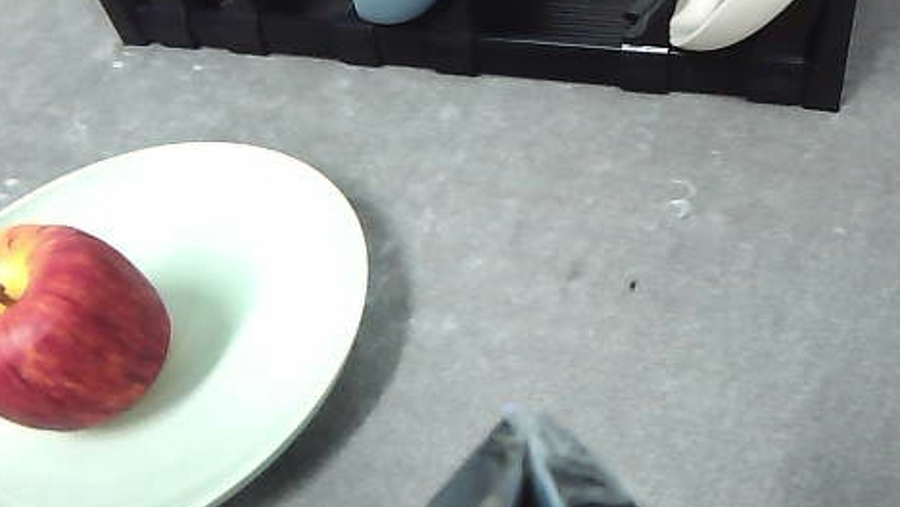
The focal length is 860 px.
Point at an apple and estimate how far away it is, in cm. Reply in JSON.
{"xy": [48, 325], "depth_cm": 28.0}
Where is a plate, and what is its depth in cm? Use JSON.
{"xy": [250, 244], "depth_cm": 37.4}
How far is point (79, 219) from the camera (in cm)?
38.9
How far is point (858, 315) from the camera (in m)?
0.319
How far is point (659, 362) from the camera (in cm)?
31.9
